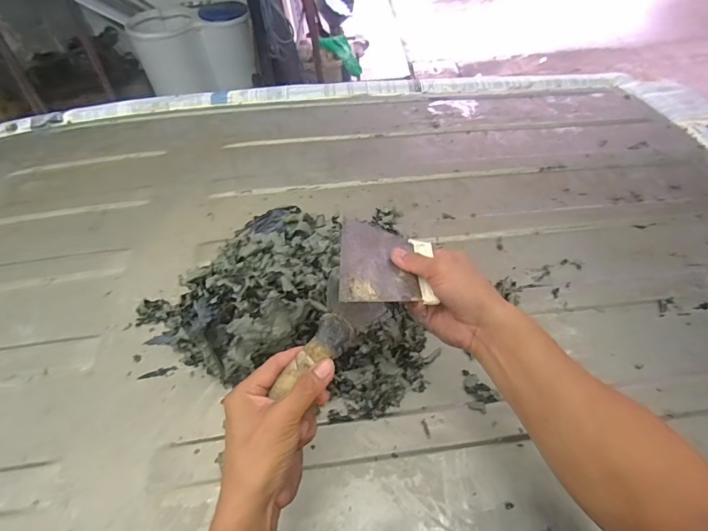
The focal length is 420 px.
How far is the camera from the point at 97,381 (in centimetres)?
53.3

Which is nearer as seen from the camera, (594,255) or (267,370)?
(267,370)

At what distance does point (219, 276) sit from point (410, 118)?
0.559 metres

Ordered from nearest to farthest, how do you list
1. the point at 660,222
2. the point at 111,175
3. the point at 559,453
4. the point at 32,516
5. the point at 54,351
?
the point at 559,453
the point at 32,516
the point at 54,351
the point at 660,222
the point at 111,175

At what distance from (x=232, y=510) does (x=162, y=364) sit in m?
0.275

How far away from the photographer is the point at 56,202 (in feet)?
2.525

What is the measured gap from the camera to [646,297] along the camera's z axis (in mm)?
553

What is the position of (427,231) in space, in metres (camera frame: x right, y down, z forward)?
(0.117, -0.054, 0.653)

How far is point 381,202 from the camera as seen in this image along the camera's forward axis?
0.709 meters

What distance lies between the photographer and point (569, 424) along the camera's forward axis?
12.86 inches

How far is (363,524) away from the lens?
1.385 ft

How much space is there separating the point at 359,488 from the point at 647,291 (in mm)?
473

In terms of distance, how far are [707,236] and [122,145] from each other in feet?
3.510

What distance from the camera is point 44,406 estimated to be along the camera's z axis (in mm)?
516

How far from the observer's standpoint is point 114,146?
87.4cm

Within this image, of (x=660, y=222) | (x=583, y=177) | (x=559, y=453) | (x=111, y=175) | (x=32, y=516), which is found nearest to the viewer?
(x=559, y=453)

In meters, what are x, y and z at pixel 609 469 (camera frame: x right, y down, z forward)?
(0.197, 0.157, 0.306)

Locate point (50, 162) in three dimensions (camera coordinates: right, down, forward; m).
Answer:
(-0.581, -0.200, 0.862)

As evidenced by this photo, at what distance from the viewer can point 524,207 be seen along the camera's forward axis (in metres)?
0.684

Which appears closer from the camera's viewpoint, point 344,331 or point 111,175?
point 344,331

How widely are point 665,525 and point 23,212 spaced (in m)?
0.959

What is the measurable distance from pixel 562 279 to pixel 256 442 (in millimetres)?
469

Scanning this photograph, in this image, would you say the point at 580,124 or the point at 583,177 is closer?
the point at 583,177
